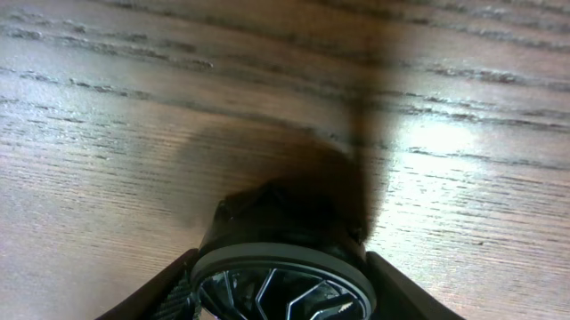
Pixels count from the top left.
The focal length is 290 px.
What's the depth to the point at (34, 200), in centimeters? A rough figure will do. Maybe 10 centimeters.
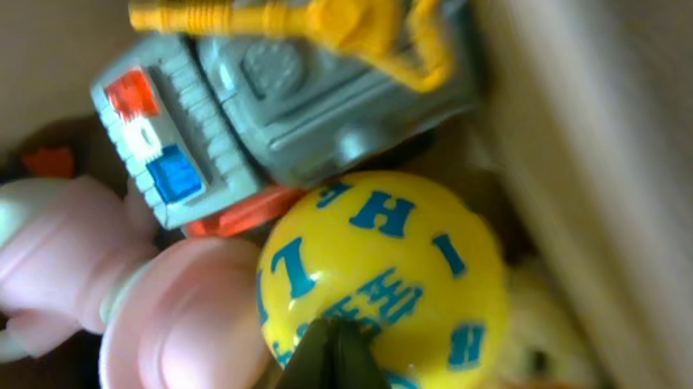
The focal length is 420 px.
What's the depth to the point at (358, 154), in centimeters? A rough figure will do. Maybe 9 centimeters.
